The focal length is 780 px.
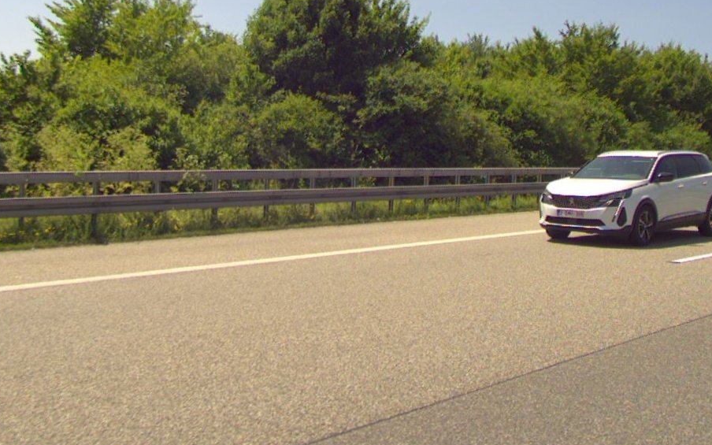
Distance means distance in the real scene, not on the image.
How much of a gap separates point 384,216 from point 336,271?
8175 mm

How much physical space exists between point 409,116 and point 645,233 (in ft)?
40.4

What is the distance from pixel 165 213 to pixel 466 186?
29.0 feet

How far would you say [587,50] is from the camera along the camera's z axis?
38.2 metres

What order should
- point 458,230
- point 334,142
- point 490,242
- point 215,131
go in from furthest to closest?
1. point 334,142
2. point 215,131
3. point 458,230
4. point 490,242

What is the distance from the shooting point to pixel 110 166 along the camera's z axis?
50.1 ft

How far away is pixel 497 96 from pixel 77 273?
21444mm

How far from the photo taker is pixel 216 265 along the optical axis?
10.7 m

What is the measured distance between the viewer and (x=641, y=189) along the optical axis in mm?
13556

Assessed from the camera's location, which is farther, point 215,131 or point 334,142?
point 334,142

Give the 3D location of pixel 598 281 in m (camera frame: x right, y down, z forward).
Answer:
(2.89, 0.66, 9.67)

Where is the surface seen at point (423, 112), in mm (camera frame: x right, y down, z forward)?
(2178, -3454, 25397)

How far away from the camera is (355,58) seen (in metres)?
24.5

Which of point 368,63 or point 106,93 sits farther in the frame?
point 368,63

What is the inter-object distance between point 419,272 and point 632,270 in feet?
9.29

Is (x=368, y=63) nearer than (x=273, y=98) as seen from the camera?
No

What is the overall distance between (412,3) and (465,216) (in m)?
11.8

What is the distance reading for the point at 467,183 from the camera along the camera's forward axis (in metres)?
20.9

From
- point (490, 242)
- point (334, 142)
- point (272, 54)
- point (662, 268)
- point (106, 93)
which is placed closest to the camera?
point (662, 268)

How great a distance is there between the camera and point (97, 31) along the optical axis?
26.1 m

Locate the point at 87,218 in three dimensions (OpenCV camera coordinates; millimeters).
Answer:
(-4873, -71, 13938)

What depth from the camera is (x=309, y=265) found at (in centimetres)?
1074

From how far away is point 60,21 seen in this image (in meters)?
26.1
